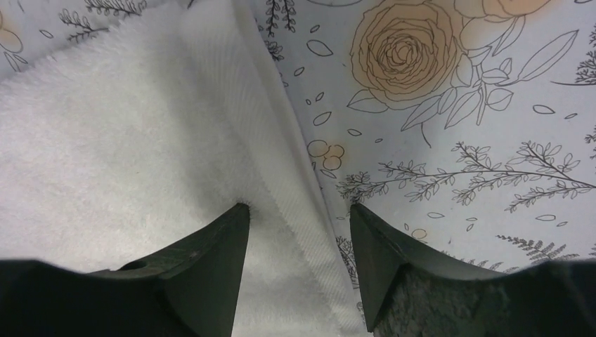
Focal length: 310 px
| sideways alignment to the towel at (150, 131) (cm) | 6 to the left |
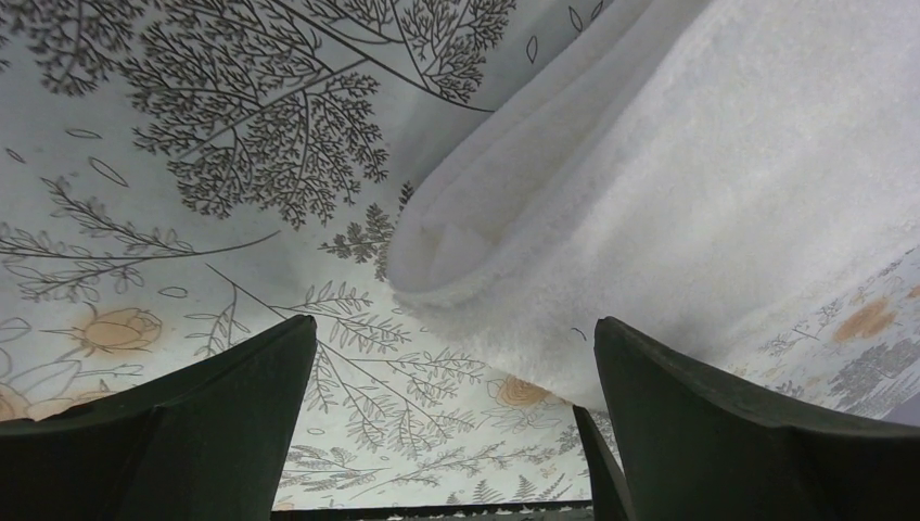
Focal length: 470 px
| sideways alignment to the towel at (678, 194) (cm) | 8 to the right |
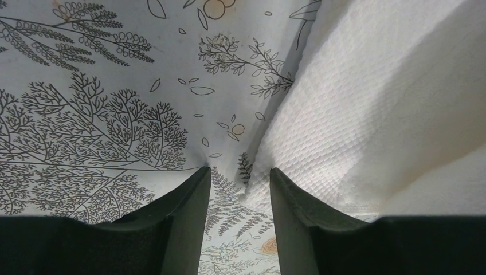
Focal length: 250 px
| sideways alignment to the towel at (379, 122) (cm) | 9 to the right |
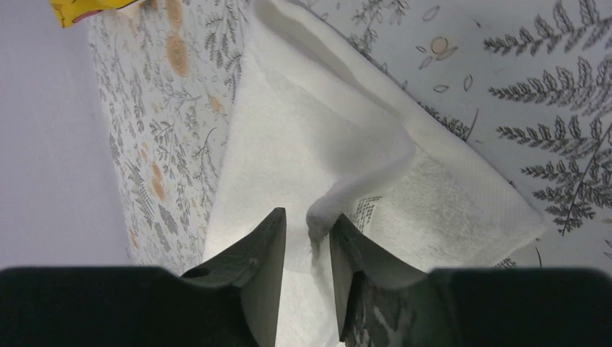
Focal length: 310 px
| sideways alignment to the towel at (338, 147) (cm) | 2 to the right |
